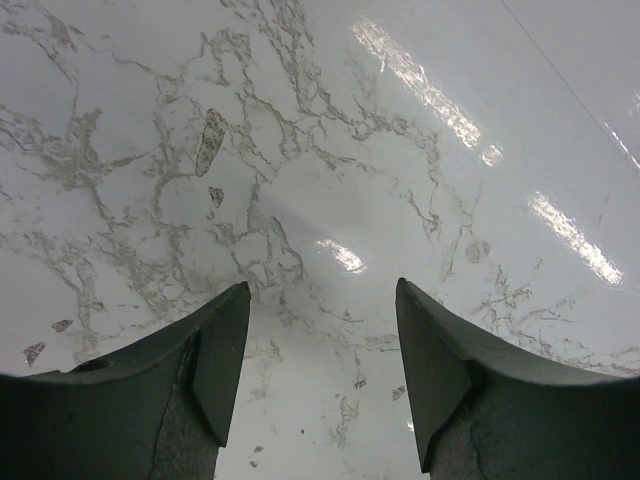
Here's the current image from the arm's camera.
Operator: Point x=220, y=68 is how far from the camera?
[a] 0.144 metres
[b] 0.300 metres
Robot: [a]
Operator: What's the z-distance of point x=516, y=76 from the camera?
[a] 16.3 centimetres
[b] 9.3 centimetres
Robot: [a]
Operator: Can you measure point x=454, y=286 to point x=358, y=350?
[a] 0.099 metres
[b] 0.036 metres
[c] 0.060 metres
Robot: [c]
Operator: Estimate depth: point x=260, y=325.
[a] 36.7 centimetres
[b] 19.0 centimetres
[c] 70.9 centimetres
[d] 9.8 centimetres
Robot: [b]
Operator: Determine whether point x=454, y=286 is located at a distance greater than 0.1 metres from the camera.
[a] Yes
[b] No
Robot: [a]
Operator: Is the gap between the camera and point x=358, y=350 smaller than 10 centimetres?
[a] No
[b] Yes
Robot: [a]
